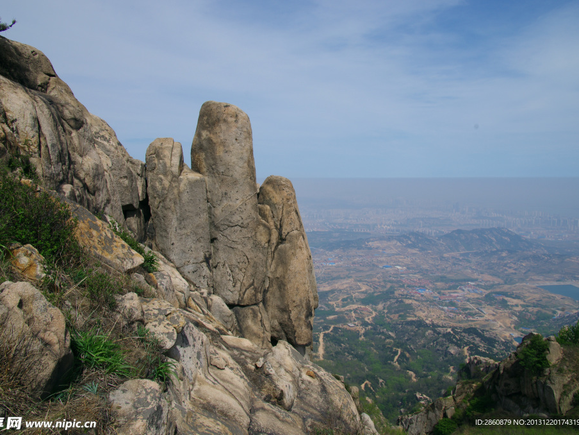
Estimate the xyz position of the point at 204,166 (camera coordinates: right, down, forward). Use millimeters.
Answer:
(-3731, -2233, 14779)

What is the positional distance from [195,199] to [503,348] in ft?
287

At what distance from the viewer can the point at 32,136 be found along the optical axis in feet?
31.0

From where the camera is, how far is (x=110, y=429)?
14.0 feet

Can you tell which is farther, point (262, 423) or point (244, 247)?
point (244, 247)

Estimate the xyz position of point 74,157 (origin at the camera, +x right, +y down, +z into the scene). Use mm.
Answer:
(-7292, -2031, 11417)

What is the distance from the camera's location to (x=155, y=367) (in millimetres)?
5728

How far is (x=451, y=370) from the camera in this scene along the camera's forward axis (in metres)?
64.9

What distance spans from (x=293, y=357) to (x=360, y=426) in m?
3.08

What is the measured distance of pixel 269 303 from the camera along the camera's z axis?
15.8 meters

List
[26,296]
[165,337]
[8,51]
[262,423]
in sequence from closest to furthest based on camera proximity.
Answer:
[26,296] < [165,337] < [262,423] < [8,51]

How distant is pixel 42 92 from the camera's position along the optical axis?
11.8 metres

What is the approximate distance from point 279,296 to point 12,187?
1113cm

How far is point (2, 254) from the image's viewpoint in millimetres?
5530

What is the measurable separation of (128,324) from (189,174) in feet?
29.9

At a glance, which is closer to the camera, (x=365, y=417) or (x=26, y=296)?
(x=26, y=296)

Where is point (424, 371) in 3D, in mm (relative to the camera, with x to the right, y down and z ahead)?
(26462, 30019, 66139)

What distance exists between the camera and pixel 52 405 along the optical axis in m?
4.25

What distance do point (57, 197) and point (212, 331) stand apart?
5646 millimetres

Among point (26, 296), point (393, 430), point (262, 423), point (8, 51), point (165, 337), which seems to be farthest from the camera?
point (393, 430)

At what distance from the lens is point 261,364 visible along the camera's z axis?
33.6 ft

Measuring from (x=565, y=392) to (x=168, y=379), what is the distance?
25.0 meters

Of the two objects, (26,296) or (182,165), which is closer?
(26,296)
